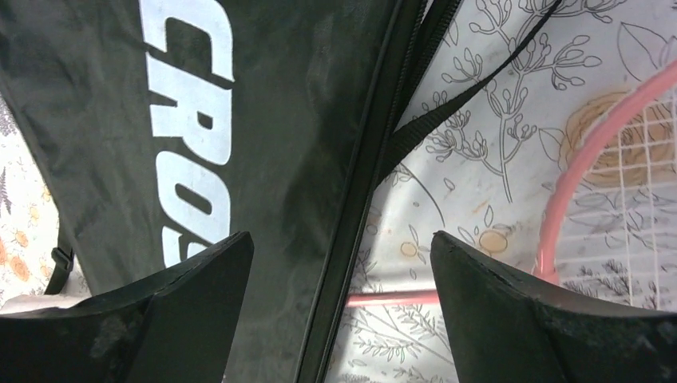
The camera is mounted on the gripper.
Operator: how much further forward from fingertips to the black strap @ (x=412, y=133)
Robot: I'd say 1.7 in.
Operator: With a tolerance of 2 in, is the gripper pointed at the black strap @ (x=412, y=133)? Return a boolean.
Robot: true
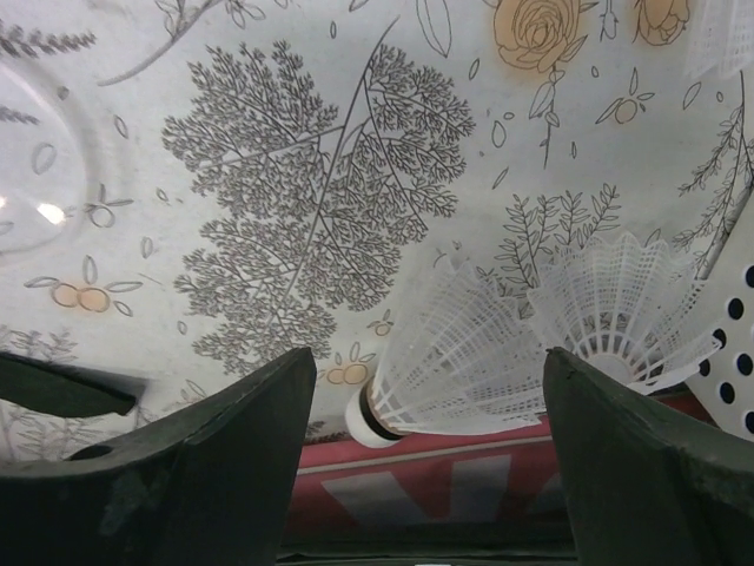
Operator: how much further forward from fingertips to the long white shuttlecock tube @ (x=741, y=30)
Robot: I'd say 2.0 in.
